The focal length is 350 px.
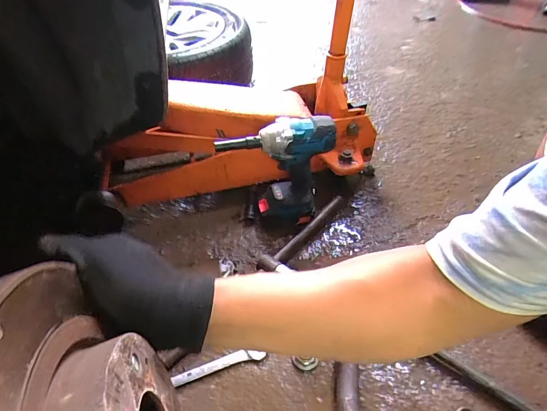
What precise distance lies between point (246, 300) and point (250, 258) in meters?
0.420

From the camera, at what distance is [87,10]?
1.034ft

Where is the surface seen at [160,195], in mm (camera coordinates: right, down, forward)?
(-246, -22, 768)

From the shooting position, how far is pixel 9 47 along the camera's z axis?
0.339 meters

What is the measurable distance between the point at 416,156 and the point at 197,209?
0.555 m

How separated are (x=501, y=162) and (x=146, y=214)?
0.843 meters

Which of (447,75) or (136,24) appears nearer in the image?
(136,24)

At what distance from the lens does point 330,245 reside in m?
0.704

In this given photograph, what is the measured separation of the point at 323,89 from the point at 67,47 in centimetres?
50.8

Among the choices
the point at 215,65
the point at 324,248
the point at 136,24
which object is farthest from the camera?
the point at 215,65

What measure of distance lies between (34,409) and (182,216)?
0.623 metres

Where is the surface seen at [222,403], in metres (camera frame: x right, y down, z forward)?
(-0.074, 0.284, 0.508)

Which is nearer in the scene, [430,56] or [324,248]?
[324,248]

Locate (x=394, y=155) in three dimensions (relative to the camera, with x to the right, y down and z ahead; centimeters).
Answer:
(30.8, -12.7, 89.8)

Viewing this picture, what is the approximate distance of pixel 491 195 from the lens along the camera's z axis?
10.49 inches

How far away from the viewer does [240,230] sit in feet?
2.400

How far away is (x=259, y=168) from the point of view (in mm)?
786

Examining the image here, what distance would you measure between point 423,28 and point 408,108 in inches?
24.16

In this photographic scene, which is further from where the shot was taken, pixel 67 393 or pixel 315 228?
pixel 315 228

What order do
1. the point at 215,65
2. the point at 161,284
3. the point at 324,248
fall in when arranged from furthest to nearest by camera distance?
the point at 215,65 > the point at 324,248 > the point at 161,284

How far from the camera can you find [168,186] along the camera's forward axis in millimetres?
756

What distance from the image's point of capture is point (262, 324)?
270 mm

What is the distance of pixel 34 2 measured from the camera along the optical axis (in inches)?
12.41
